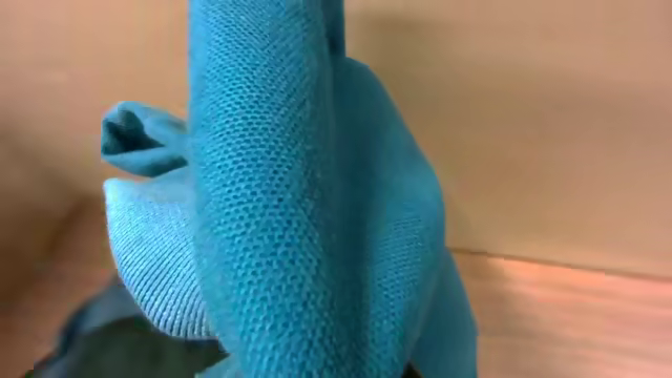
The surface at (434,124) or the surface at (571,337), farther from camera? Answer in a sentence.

I'd go with the surface at (571,337).

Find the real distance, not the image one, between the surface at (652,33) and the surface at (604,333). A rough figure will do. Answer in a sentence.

That's roughly 34 centimeters.

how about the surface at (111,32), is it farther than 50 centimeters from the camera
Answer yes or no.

no

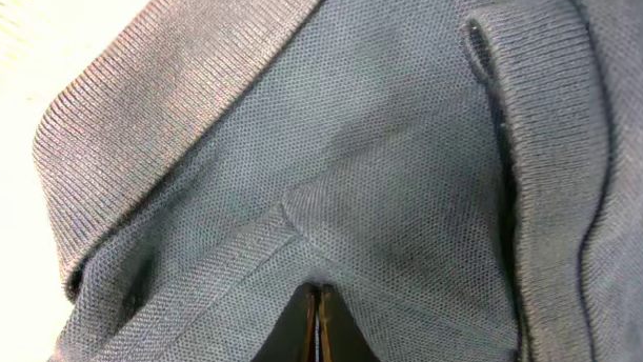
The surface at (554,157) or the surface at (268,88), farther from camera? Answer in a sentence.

I'd go with the surface at (268,88).

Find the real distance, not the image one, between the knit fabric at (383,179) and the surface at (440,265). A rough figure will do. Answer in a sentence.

That's roughly 3 centimeters.

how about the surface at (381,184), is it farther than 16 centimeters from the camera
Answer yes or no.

no

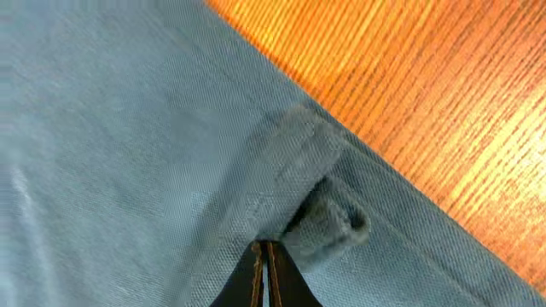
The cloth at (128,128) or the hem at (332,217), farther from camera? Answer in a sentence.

I'd go with the cloth.

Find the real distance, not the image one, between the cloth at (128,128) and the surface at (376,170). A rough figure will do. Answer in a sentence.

That's roughly 12 centimeters.

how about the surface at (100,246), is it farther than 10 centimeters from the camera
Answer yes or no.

yes

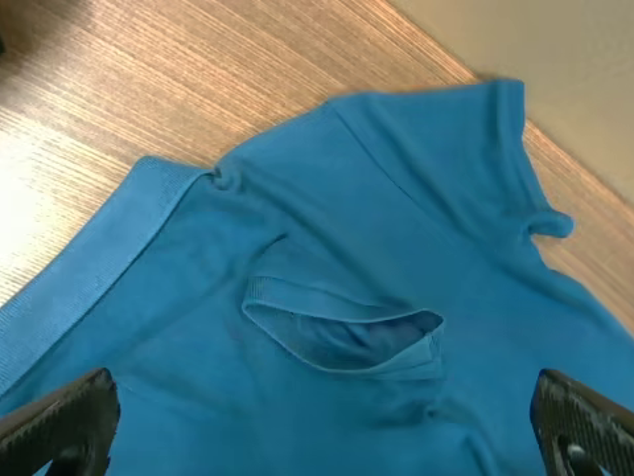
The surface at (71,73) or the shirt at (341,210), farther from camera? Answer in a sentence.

I'd go with the shirt at (341,210).

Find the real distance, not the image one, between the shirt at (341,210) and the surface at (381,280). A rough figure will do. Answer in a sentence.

That's roughly 6 centimeters.

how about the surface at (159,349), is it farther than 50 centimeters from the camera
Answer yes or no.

no

